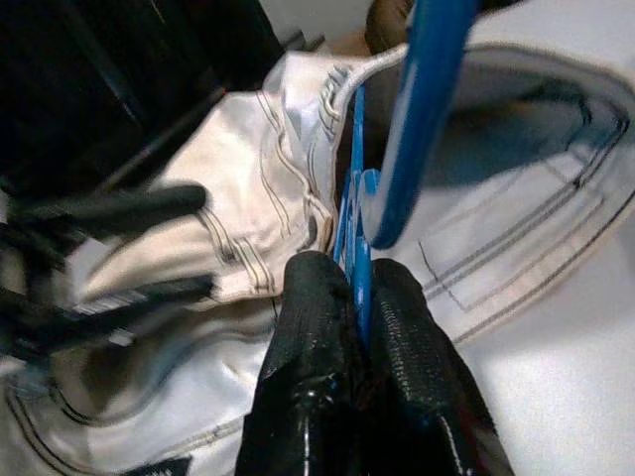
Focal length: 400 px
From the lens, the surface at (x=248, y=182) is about 34.2cm away.
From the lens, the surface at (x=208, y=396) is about 22.4cm away.
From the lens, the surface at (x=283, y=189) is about 32.4cm away.
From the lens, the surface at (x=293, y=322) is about 6.6cm away.
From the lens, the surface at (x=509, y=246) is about 22.0cm away.
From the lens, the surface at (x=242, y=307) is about 24.6cm away.
